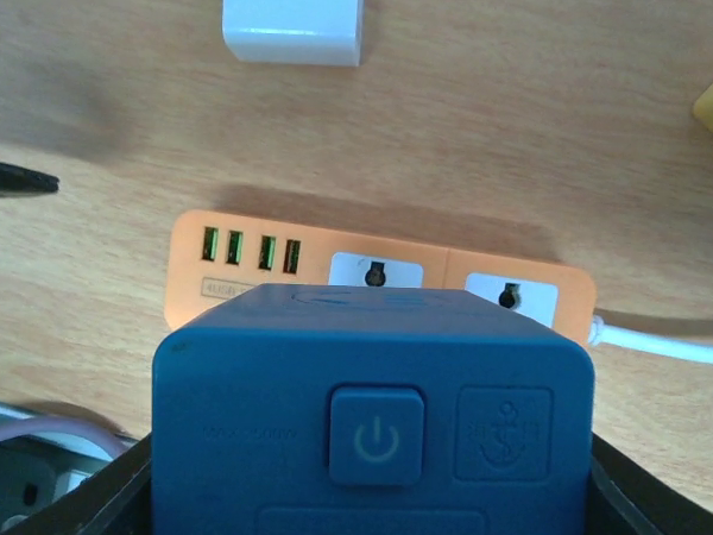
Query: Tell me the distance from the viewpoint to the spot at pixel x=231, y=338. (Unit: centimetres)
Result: 6.3
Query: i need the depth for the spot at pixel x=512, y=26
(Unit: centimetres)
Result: 19.1
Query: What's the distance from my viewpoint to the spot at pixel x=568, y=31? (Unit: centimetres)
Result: 19.0
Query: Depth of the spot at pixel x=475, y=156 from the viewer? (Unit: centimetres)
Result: 19.6
